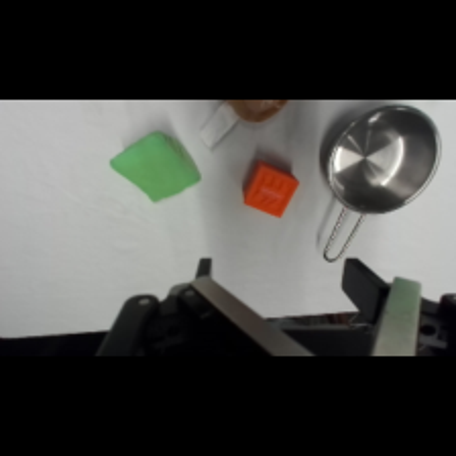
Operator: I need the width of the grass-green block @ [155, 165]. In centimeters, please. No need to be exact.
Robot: around 8 centimeters
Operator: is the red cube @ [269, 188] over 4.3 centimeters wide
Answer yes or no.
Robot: yes
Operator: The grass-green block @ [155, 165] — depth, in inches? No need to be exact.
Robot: around 13 inches
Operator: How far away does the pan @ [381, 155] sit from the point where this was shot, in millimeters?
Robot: around 350 millimeters
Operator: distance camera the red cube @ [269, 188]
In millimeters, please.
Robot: around 326 millimeters
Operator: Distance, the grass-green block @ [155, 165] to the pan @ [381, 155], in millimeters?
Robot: around 315 millimeters
